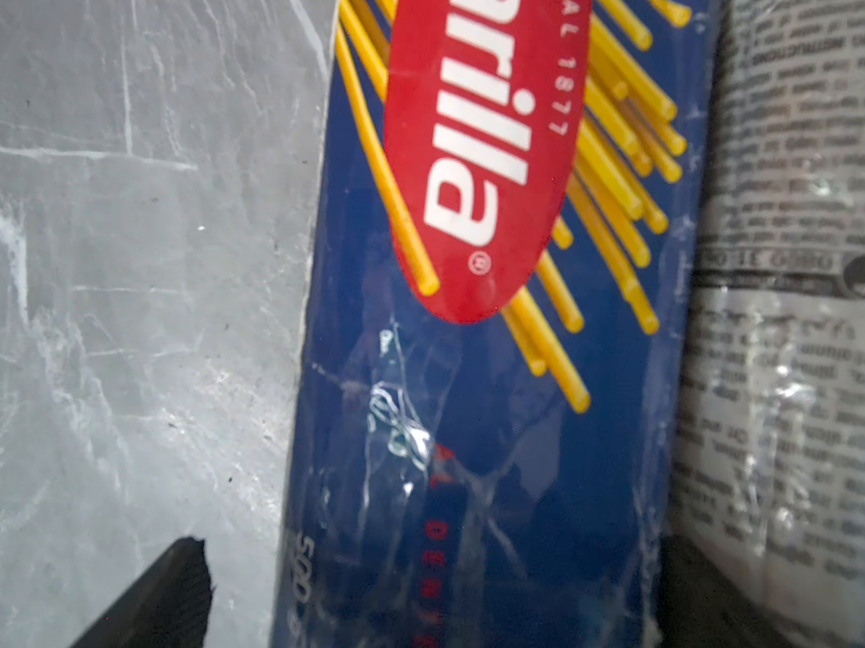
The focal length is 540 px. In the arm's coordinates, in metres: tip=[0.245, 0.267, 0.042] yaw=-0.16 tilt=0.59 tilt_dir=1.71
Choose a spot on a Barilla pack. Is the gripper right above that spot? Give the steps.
Barilla pack: pixel (528, 18)
Where the gripper would land: (432, 565)
Error right in the picture ≈ 0.019 m
Error up in the picture ≈ 0.086 m
Picture right, in the arm's axes = (cos(yaw), sin(yaw)) = (cos(-0.16), sin(-0.16)) = (0.987, -0.159)
Picture up, in the arm's axes = (-sin(yaw), cos(yaw)) = (0.159, 0.987)
Move = error right × picture right + error up × picture up = 0.019 × (0.987, -0.159) + 0.086 × (0.159, 0.987) = (0.032, 0.082) m
New position = tip + move = (0.245, 0.267) + (0.032, 0.082) = (0.277, 0.349) m
Distance to move = √(0.032² + 0.082²) = 0.088 m
Lined up (within 0.02 m)? 0.088 ≥ 0.02, so no
